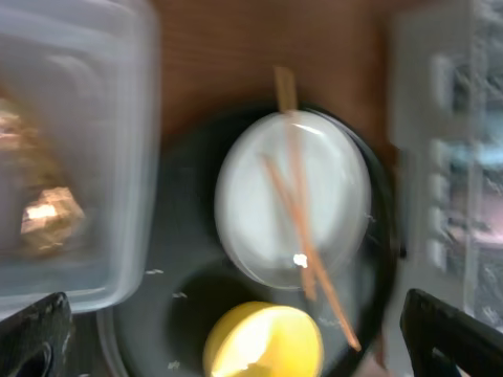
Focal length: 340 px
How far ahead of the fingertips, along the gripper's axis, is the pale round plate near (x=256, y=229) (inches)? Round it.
9 inches
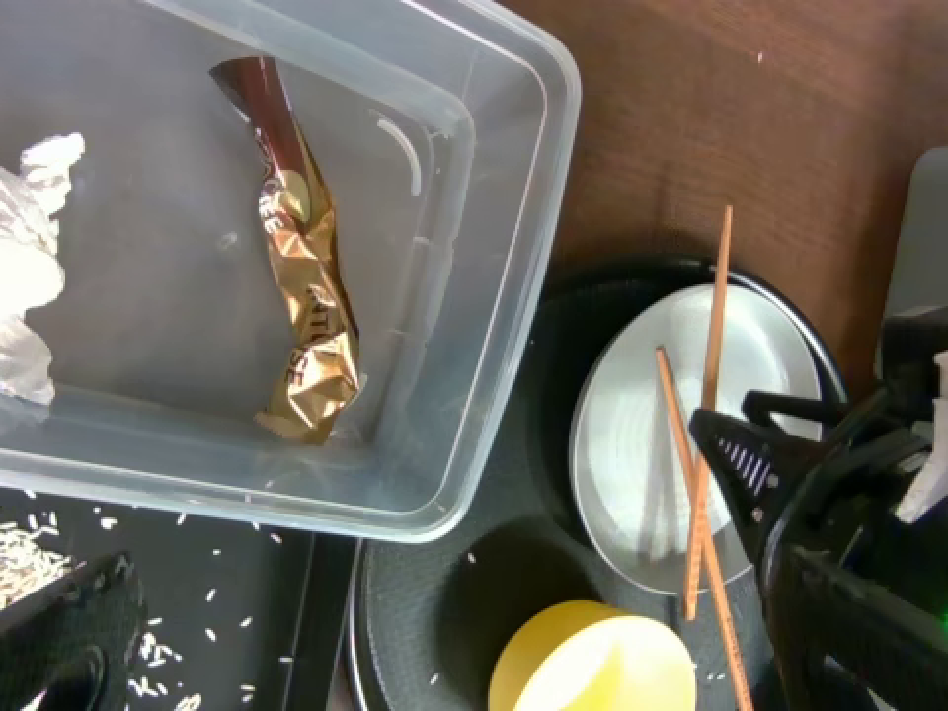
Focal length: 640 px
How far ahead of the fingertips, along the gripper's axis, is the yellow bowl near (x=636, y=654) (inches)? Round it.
7 inches
